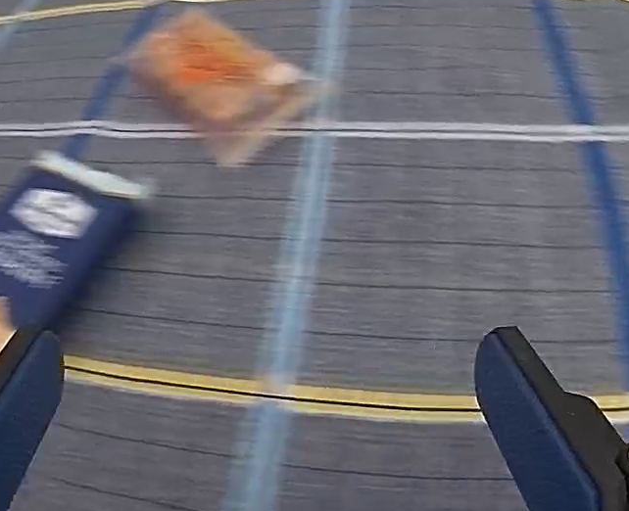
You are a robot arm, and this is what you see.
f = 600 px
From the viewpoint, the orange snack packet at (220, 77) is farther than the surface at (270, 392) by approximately 65 mm.
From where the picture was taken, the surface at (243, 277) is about 192 mm away.
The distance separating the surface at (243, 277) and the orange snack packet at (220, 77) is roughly 89 mm.
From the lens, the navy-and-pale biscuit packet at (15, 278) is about 181 mm away.
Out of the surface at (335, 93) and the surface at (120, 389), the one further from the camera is the surface at (335, 93).
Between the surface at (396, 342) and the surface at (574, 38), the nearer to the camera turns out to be the surface at (396, 342).
